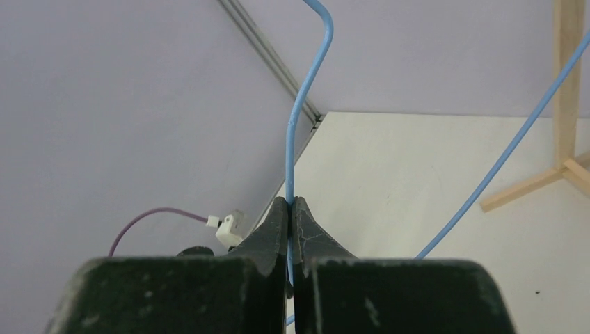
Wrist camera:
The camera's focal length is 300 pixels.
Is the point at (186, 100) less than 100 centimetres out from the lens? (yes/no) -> Yes.
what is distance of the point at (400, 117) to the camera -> Approx. 78.3 centimetres.
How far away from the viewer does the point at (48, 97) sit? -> Approx. 56.6 centimetres.
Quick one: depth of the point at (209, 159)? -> Approx. 81.1 centimetres.
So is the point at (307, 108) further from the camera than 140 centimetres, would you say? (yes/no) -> No.
